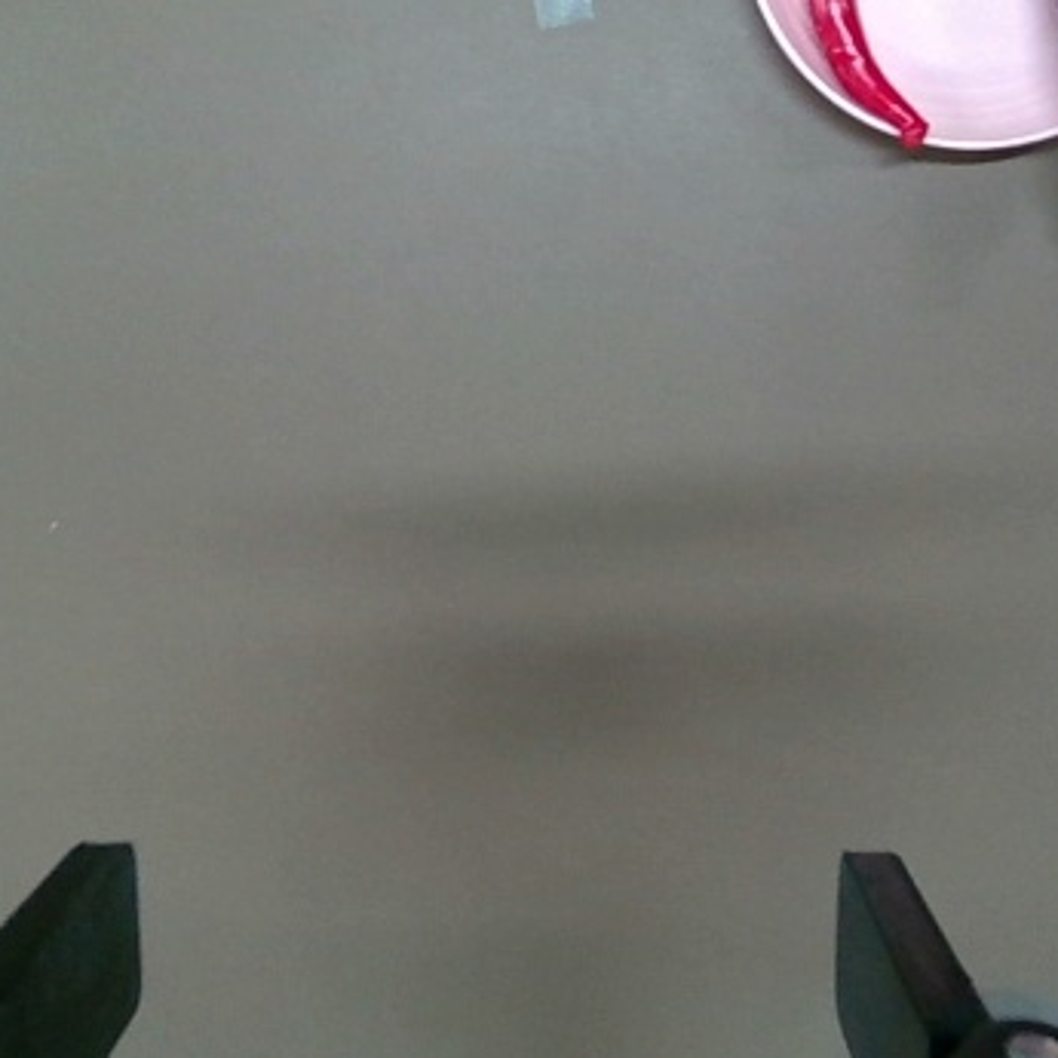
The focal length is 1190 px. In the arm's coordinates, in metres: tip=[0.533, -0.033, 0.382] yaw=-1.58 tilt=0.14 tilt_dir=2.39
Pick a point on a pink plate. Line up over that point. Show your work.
Pink plate: at (970, 13)
Spot straight below the gripper: (624, 400)
Error right in the image ~ 0.148 m
Error up in the image ~ 0.165 m
Image right, in the arm's axes = (cos(yaw), sin(yaw)) = (cos(-1.58), sin(-1.58)) = (-0.009, -1.000)
Image up, in the arm's axes = (-sin(yaw), cos(yaw)) = (1.000, -0.009)
Move = error right * image right + error up * image up = 0.148 * (-0.009, -1.000) + 0.165 * (1.000, -0.009) = (0.164, -0.149) m
Target = tip + move = (0.533, -0.033) + (0.164, -0.149) = (0.697, -0.182) m
Distance to move = sqrt(0.164**2 + (-0.149)**2) = 0.222 m
Lined up already (within 0.02 m)? 0.222 >= 0.02, so no
